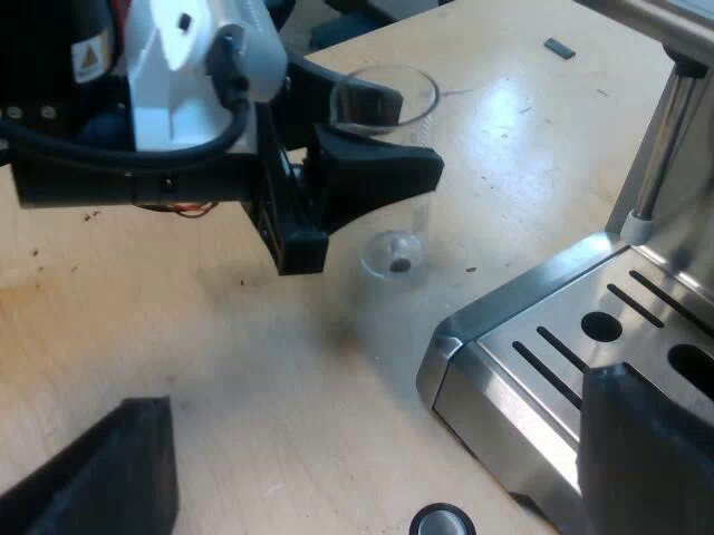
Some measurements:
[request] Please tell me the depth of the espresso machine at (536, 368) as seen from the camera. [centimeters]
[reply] 31.5 cm.
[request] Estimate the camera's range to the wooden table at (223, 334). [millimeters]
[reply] 410 mm.
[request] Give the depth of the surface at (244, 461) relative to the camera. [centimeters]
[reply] 35.1 cm.
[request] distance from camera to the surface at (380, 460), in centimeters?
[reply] 34.8 cm.
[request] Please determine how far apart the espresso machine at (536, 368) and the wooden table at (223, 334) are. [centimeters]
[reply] 18.9 cm.
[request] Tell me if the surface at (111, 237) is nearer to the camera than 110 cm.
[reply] Yep.
